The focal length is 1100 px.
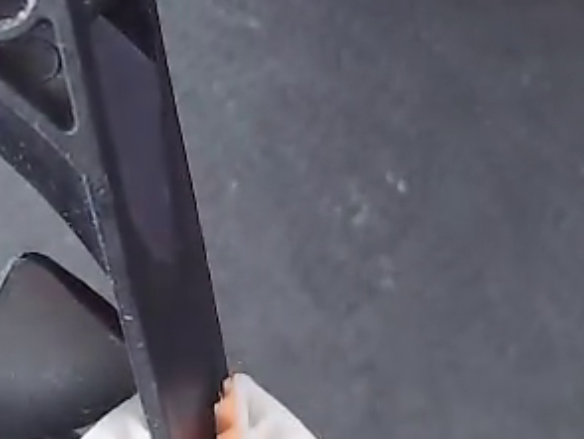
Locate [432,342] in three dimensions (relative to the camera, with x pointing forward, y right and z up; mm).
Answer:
(319, 42, -36)

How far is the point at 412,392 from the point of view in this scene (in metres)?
0.325

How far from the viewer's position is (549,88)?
0.291m

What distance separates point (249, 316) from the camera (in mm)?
335

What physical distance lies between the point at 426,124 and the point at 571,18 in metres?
0.052

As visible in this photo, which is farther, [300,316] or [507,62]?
[300,316]

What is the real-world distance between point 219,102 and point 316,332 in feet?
0.245

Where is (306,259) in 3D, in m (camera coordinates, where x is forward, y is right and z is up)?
(0.325, 0.004, -0.012)

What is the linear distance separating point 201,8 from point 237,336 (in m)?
0.101

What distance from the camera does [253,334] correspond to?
13.23 inches

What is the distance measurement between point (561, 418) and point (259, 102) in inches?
5.11

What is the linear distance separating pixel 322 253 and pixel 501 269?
0.053 m

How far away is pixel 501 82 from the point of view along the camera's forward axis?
29.5 centimetres

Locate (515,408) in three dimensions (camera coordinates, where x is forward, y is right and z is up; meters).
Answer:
(0.315, 0.067, -0.056)

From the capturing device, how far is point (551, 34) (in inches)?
11.34

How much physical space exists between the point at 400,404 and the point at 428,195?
0.065m

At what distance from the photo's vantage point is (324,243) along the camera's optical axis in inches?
12.66

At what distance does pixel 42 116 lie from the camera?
0.104 metres

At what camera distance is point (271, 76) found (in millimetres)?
315
